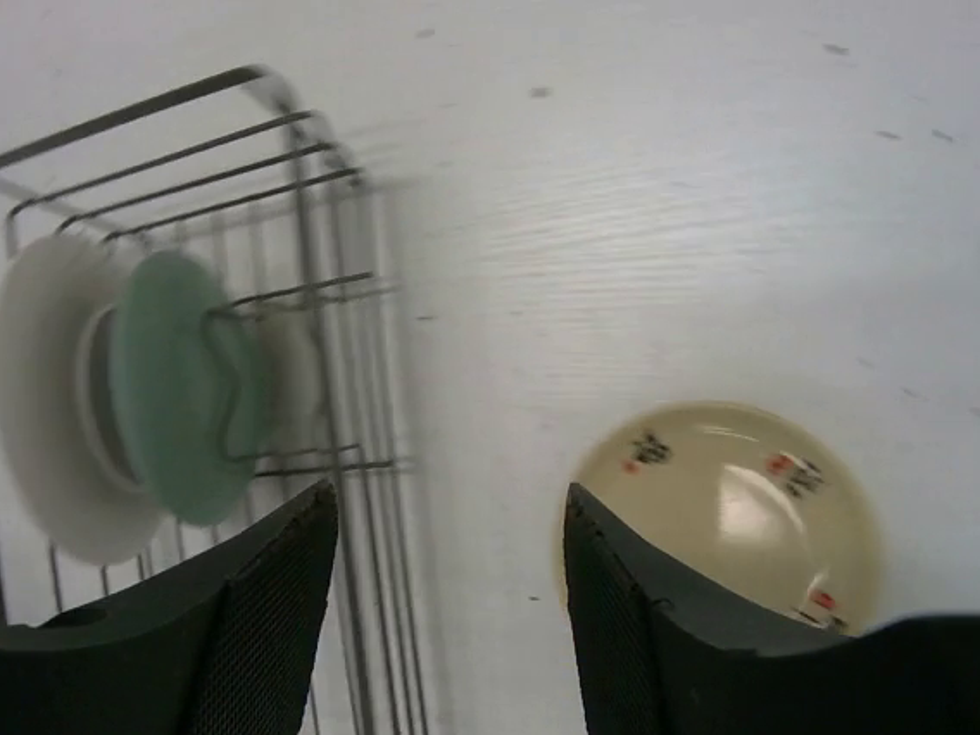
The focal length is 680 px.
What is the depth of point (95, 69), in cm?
47.9
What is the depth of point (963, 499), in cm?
30.3
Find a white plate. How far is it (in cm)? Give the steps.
Pixel: (64, 280)
Opposite edges: (44, 239), (95, 563)
Size in pixels = √((95 − 44)² + (563 − 239)²) = 328 px
Actual size ≈ 16.5 cm
Distance = focal length × actual size ÷ size in pixels = 680 × 16.5 ÷ 328 = 34.2 cm
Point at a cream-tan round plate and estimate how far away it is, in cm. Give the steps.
Pixel: (723, 483)
Opposite edges: (622, 428), (878, 572)
Size in pixels = √((878 − 622)² + (572 − 428)²) = 294 px
Actual size ≈ 13.8 cm
Distance = focal length × actual size ÷ size in pixels = 680 × 13.8 ÷ 294 = 31.9 cm
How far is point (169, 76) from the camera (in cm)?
45.4
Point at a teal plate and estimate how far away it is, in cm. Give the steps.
Pixel: (190, 371)
Opposite edges: (189, 259), (189, 523)
Size in pixels = 523 − 259 = 264 px
Actual size ≈ 14.0 cm
Distance = focal length × actual size ÷ size in pixels = 680 × 14.0 ÷ 264 = 36.1 cm
